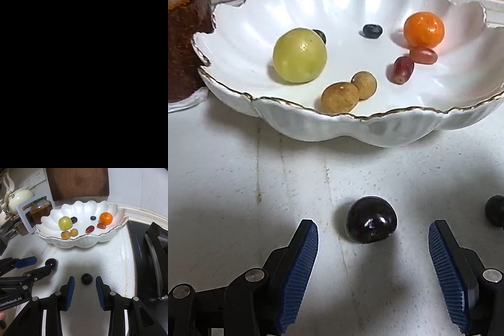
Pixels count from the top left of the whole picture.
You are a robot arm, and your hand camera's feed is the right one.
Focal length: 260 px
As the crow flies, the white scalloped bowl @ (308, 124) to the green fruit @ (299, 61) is 10 cm.
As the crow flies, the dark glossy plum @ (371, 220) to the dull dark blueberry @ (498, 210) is 9 cm.
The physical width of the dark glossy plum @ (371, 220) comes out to 3 cm.
